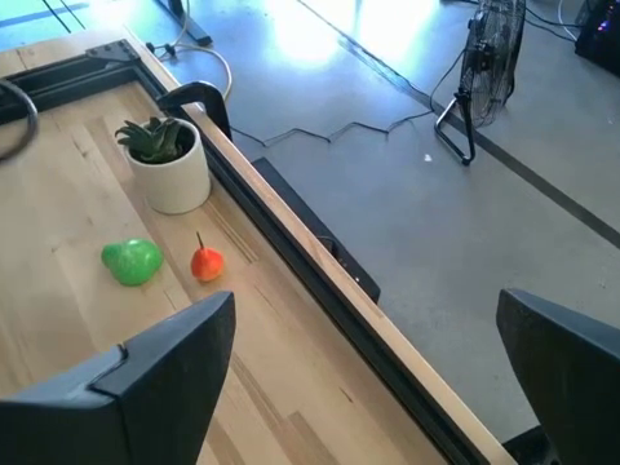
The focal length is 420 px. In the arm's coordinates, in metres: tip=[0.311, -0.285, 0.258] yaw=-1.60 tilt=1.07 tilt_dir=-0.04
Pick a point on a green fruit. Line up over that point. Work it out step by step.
Green fruit: pixel (133, 257)
Where the gripper would land: below the image
Error right in the image: about -0.202 m
Error up in the image: about 0.186 m
Image right, in the arm's axes = (cos(yaw), sin(yaw)) = (cos(-1.60), sin(-1.60)) = (-0.029, -1.000)
Image up, in the arm's axes = (-sin(yaw), cos(yaw)) = (1.000, -0.029)
Move = error right * image right + error up * image up = -0.202 * (-0.029, -1.000) + 0.186 * (1.000, -0.029) = (0.192, 0.197) m
Target = tip + move = (0.311, -0.285) + (0.192, 0.197) = (0.503, -0.088) m
Distance to move = sqrt(0.192^2 + 0.197^2) = 0.275 m
Lined up before moving (within 0.02 m)? 0.275 >= 0.02, so no
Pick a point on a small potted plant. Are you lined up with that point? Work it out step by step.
Small potted plant: pixel (162, 144)
Where the gripper would land: below the image
Error right in the image: about -0.182 m
Error up in the image: about 0.282 m
Image right, in the arm's axes = (cos(yaw), sin(yaw)) = (cos(-1.60), sin(-1.60)) = (-0.029, -1.000)
Image up, in the arm's axes = (-sin(yaw), cos(yaw)) = (1.000, -0.029)
Move = error right * image right + error up * image up = -0.182 * (-0.029, -1.000) + 0.282 * (1.000, -0.029) = (0.287, 0.174) m
Target = tip + move = (0.311, -0.285) + (0.287, 0.174) = (0.598, -0.111) m
Distance to move = sqrt(0.287^2 + 0.174^2) = 0.336 m
Lined up (within 0.02 m)? 0.336 >= 0.02, so no
